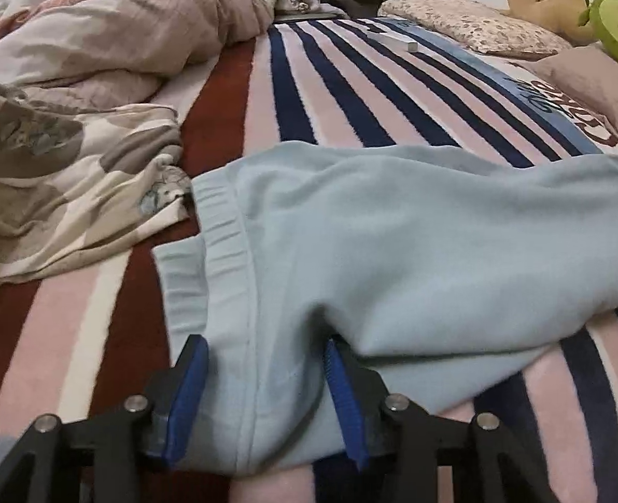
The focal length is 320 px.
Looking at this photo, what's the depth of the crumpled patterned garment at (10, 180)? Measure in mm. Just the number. 163
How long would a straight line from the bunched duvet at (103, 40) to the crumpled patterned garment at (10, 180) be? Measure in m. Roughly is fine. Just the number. 0.26
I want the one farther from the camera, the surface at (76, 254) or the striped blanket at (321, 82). striped blanket at (321, 82)
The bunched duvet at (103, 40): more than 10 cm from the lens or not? yes
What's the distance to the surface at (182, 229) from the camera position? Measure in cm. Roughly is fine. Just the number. 20
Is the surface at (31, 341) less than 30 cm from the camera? yes
